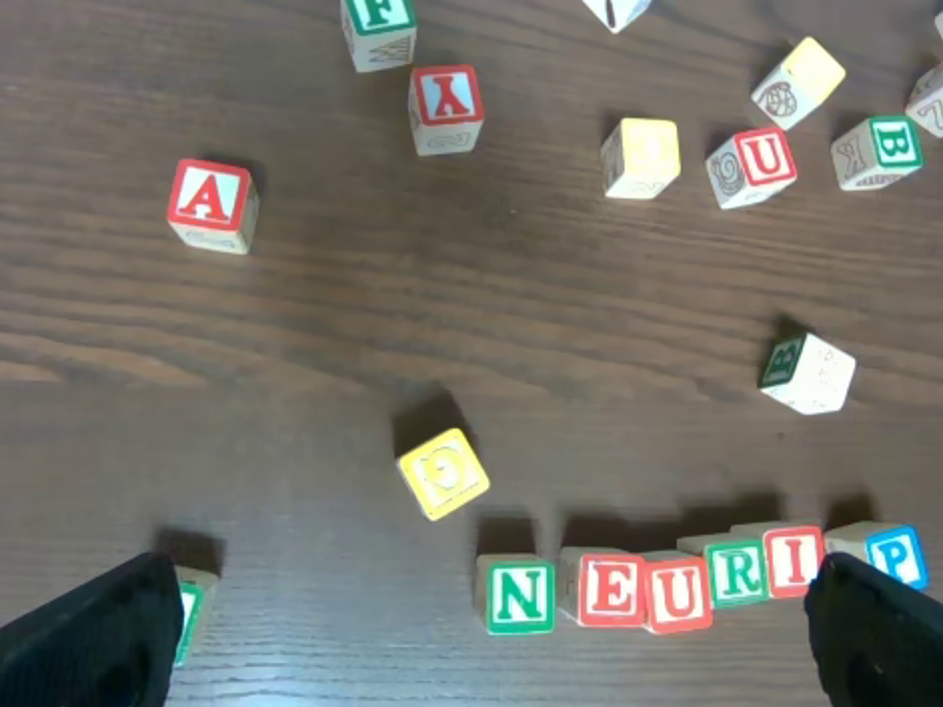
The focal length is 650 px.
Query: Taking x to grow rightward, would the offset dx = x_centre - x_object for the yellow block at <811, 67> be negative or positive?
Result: negative
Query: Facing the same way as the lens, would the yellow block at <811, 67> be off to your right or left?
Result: right
